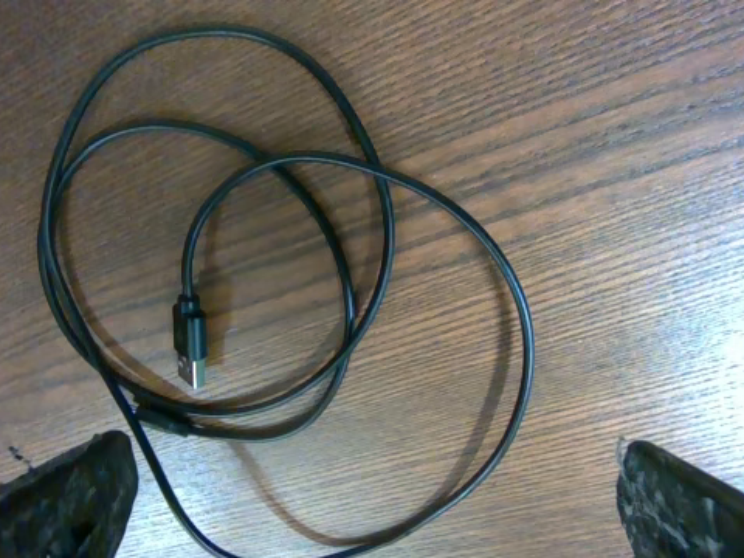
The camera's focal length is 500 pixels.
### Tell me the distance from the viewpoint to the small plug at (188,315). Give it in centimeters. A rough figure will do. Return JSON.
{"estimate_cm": 18}

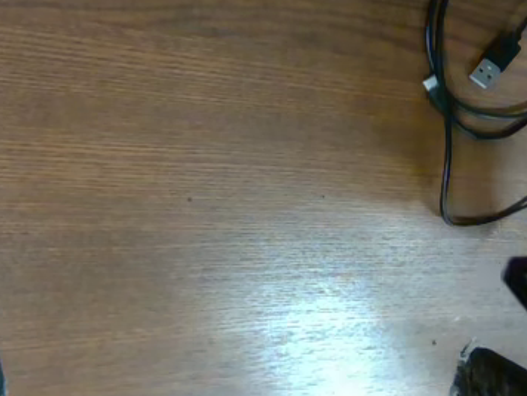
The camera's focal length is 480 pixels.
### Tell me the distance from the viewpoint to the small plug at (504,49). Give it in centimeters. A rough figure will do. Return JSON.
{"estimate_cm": 28}

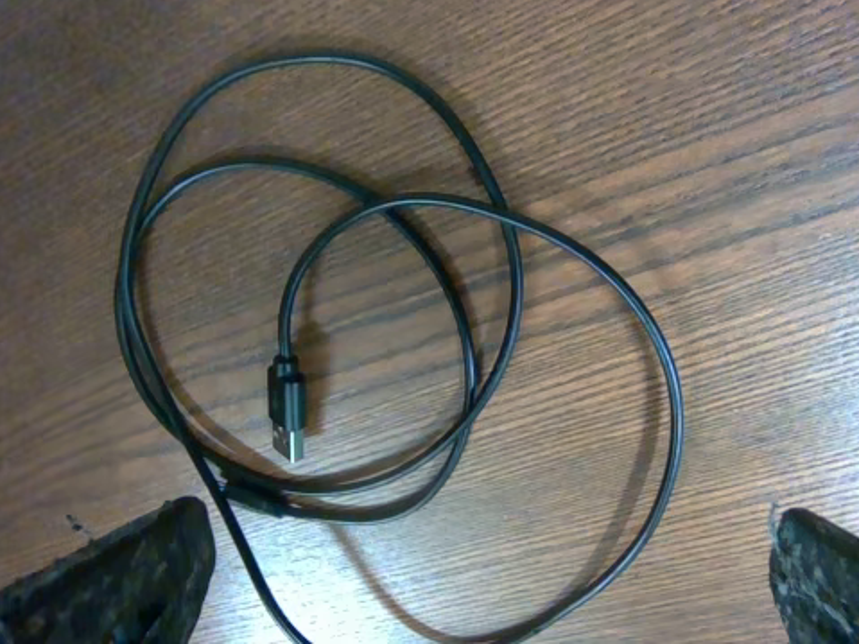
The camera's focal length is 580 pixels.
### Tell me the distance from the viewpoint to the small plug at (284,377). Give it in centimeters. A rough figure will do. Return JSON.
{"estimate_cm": 18}

